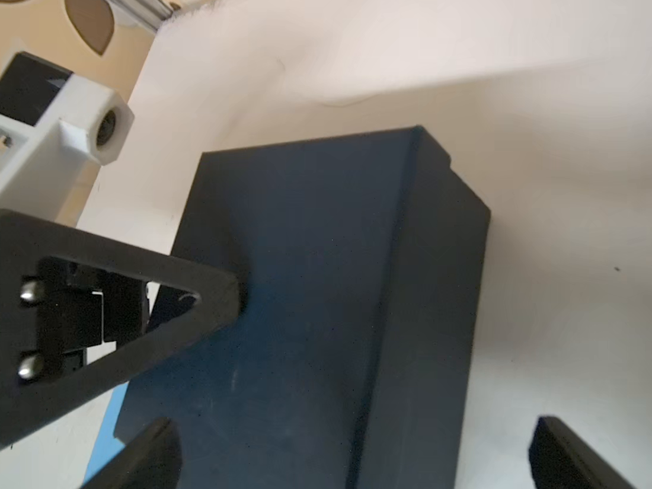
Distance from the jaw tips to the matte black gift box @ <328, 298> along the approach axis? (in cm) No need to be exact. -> 4
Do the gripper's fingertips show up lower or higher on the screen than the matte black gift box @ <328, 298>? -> lower
